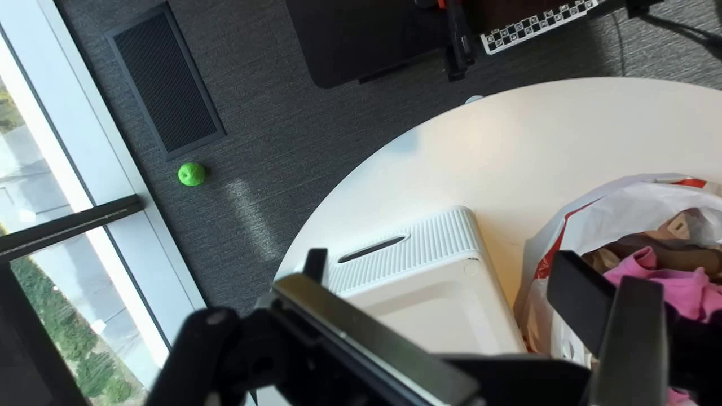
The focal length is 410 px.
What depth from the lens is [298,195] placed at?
1.459 m

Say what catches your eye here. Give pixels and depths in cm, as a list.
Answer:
- round white table (507,141): 56.9 cm
- white box (417,260): 48.5 cm

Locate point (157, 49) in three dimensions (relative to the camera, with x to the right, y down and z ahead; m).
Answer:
(-0.696, -0.528, 1.404)

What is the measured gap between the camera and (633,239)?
0.528 meters

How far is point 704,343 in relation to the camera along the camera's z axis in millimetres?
111

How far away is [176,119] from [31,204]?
54.7 cm

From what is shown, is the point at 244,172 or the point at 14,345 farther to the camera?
the point at 244,172

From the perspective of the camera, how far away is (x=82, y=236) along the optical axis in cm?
156.2

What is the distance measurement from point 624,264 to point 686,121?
202mm

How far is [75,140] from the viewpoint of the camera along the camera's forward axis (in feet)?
4.923

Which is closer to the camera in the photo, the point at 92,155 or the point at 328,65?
the point at 328,65

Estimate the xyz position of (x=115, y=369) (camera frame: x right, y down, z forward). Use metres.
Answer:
(-0.901, 0.597, 1.509)

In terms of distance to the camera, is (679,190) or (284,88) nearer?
(679,190)

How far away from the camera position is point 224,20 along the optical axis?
135.1 centimetres

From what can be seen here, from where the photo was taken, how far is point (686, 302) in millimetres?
472

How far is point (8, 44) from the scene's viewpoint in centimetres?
144.2

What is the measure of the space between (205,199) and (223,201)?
72mm

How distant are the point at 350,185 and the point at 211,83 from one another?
1.013 m
